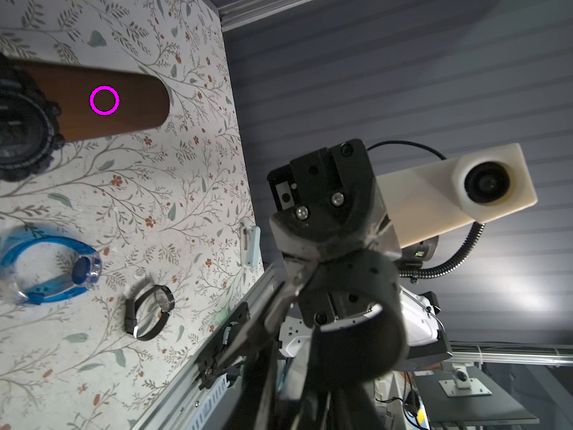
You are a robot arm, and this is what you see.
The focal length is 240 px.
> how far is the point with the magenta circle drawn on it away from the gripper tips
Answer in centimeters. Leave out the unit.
21.7
